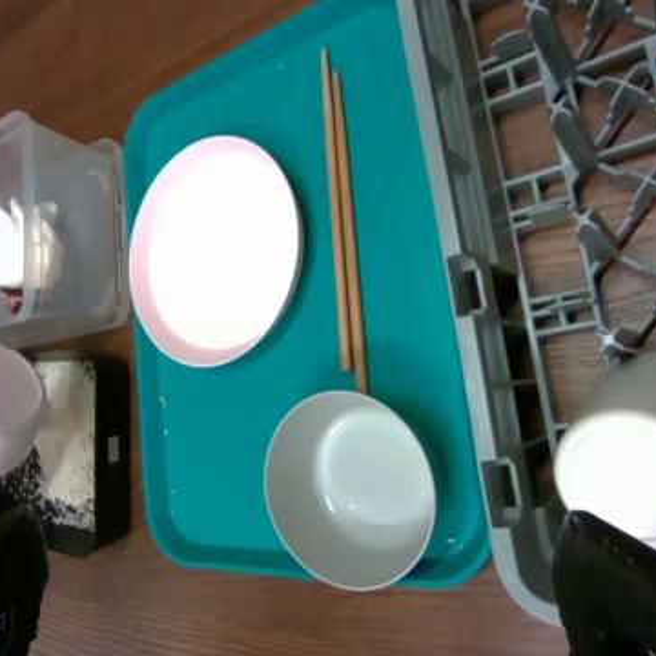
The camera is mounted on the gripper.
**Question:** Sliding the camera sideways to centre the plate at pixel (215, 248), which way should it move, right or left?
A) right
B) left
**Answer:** B)

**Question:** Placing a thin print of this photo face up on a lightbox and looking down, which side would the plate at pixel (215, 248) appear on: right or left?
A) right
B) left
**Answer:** B)

